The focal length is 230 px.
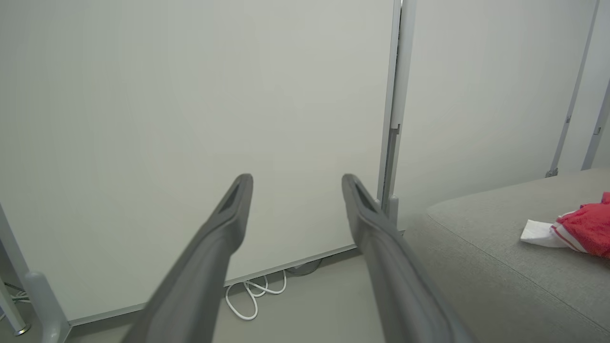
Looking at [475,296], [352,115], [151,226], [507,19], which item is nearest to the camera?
[475,296]

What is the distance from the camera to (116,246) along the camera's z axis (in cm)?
56.3

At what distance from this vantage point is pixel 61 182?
1.591 ft

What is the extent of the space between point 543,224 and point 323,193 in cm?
50.5

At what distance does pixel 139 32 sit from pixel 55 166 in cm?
33.9

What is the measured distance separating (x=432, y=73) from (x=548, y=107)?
79.2cm

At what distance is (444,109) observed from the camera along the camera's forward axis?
82.6 cm

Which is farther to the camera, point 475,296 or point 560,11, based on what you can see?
point 560,11

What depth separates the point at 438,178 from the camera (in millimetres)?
927

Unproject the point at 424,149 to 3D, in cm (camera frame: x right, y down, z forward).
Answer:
(43.7, -5.1, 85.2)

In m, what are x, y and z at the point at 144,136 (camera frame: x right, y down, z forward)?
(-0.365, -0.061, 0.521)

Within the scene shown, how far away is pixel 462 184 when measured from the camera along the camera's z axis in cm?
99.3

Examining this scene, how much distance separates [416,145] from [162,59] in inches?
31.46

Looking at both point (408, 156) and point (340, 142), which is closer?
point (340, 142)

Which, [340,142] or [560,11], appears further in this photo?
[560,11]

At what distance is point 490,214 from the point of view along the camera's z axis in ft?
1.639

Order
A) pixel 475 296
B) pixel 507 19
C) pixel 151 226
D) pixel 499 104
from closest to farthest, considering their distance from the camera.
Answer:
pixel 475 296 < pixel 151 226 < pixel 507 19 < pixel 499 104

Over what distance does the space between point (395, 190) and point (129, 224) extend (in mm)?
824

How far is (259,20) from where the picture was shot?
1.770 ft

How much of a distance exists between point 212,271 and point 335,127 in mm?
651

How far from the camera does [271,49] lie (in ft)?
1.862

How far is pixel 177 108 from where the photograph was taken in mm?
529

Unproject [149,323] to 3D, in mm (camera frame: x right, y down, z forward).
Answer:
(-35, 36, 50)
